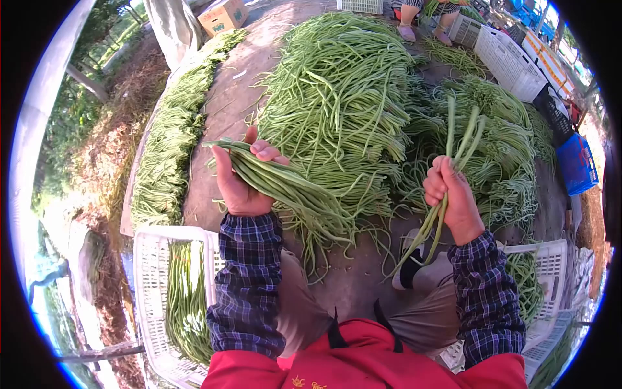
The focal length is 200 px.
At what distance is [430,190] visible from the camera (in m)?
0.28

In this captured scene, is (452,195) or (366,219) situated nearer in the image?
(452,195)

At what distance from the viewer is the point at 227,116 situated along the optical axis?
1054 millimetres

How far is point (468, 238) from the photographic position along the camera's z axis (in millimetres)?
238

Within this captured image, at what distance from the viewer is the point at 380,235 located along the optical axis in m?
0.73

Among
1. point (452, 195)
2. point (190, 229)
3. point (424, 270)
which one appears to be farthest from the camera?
point (190, 229)

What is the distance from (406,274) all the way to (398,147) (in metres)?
0.43

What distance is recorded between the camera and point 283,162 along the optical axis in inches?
10.83

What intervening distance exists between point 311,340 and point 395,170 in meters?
0.59

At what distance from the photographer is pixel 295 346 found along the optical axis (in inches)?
13.19

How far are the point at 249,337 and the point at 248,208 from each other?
186mm

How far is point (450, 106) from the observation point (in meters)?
0.71

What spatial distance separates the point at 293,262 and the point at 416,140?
808 mm

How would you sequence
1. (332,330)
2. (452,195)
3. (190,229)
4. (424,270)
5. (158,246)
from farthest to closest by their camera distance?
(190,229)
(158,246)
(424,270)
(332,330)
(452,195)

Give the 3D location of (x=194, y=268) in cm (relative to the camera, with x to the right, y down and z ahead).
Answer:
(-44.7, 27.0, 61.4)

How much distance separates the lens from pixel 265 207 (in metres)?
0.28

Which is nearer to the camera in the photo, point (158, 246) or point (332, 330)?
point (332, 330)

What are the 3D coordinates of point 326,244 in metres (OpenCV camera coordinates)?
(0.048, 0.178, 0.728)

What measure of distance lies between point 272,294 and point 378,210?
548mm

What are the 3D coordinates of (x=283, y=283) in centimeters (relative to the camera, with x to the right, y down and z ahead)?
(-5.2, 14.9, 31.8)

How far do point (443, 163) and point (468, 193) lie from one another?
0.06 metres

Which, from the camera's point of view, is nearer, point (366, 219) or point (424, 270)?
point (424, 270)

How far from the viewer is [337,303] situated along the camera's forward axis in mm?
688
